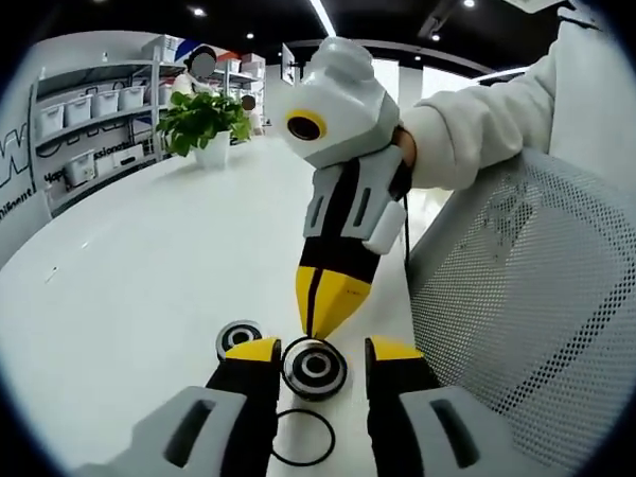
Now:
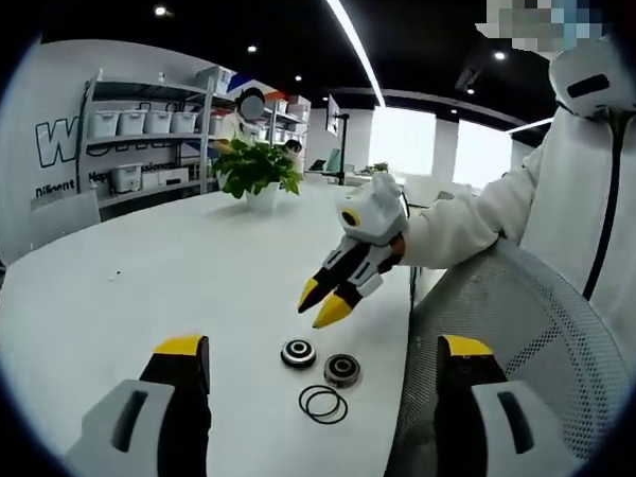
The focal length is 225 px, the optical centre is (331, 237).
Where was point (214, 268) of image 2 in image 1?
[148, 238]
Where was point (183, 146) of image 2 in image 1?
[135, 123]
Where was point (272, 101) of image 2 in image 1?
[224, 61]
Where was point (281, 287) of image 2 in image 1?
[224, 247]
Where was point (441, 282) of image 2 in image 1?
[442, 216]
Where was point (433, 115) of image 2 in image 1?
[395, 62]
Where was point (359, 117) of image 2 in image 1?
hidden
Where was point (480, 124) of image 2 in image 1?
[446, 71]
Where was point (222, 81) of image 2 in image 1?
[168, 48]
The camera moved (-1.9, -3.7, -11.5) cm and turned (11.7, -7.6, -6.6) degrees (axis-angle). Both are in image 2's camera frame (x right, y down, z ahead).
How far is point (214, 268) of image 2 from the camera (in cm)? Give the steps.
In image 1: (148, 238)
Lens distortion: too large to triangulate
Depth by eye ≈ 44.2 cm
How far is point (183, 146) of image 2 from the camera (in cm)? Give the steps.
In image 1: (135, 123)
Lens distortion: too large to triangulate
Depth by eye ≈ 235.9 cm
